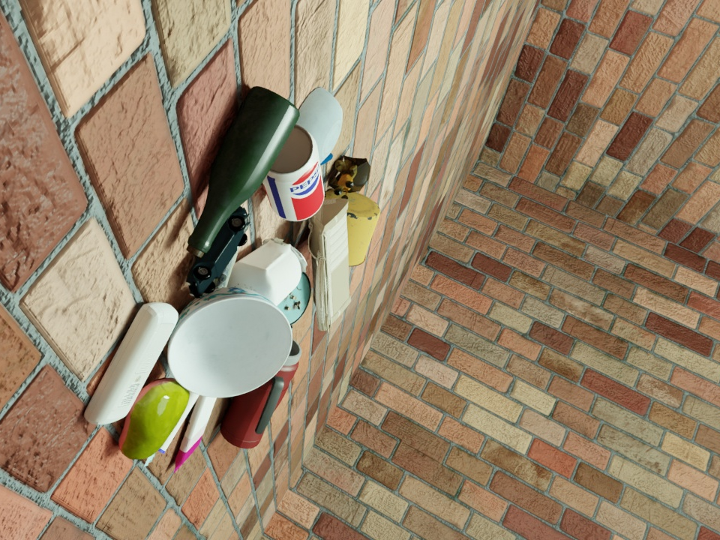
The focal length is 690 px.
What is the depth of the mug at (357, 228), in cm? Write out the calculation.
Endpoints: (331, 190), (360, 264)
Physical span ≈ 13.1 cm
Span in pixels = sqrt((360 - 331)^2 + (264 - 190)^2) = 79 px
Depth = focal length * physical span / span in pixels = 690 * 13.1 / 79 = 114.4 cm
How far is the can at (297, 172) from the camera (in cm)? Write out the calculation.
Endpoints: (295, 124), (295, 221)
Physical span ≈ 11.3 cm
Span in pixels = 221 - 124 = 97 px
Depth = focal length * physical span / span in pixels = 690 * 11.3 / 97 = 80.4 cm
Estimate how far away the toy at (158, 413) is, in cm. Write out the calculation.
Endpoints: (174, 380), (130, 458)
Physical span ≈ 10.4 cm
Span in pixels = sqrt((174 - 130)^2 + (458 - 380)^2) = 90 px
Depth = focal length * physical span / span in pixels = 690 * 10.4 / 90 = 79.7 cm
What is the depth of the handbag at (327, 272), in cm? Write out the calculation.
Endpoints: (326, 197), (331, 326)
Physical span ≈ 18.9 cm
Span in pixels = sqrt((331 - 326)^2 + (326 - 197)^2) = 129 px
Depth = focal length * physical span / span in pixels = 690 * 18.9 / 129 = 101.1 cm
